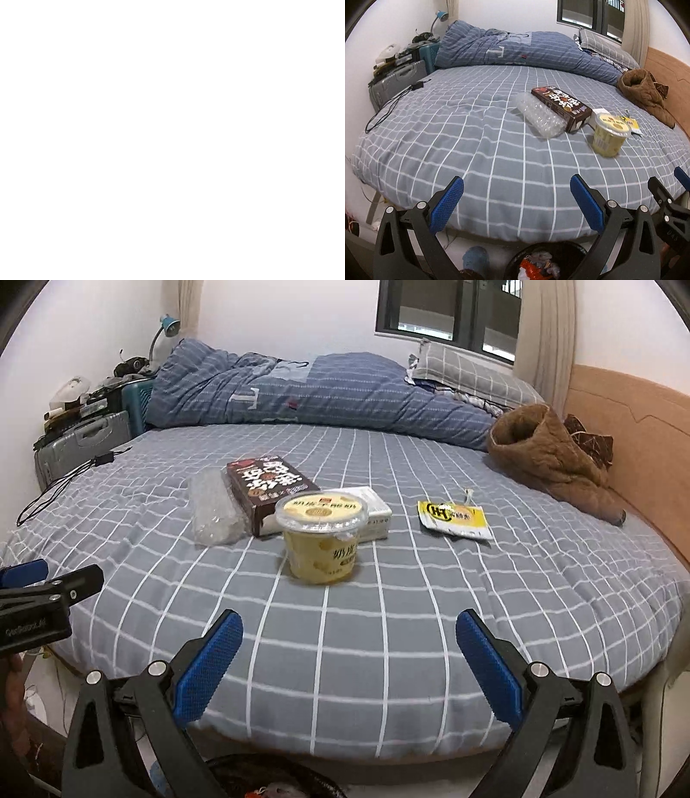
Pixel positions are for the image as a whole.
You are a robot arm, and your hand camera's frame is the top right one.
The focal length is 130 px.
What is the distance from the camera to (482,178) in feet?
0.616

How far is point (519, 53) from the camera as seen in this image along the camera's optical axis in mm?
750

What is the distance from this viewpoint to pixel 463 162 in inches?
8.10

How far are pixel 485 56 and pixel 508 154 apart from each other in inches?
34.09

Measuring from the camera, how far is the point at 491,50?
0.753 m

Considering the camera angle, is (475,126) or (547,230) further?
(475,126)

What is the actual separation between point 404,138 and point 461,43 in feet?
2.732

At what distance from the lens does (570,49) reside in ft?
2.310

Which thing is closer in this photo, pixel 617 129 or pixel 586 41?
pixel 617 129

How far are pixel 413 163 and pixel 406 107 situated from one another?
306mm

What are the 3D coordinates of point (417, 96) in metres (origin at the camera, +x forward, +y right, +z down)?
(0.417, -0.415, -0.191)

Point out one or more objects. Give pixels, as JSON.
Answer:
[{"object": "bin", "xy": [561, 248]}]

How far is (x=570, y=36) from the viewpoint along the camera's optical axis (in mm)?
892

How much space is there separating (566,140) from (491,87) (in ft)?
1.148

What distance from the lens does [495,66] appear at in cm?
80.3

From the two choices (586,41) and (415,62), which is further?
(586,41)

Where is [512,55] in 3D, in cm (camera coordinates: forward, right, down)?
(76.2, -2.9, -59.0)

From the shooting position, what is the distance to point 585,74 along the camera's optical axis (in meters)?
0.786
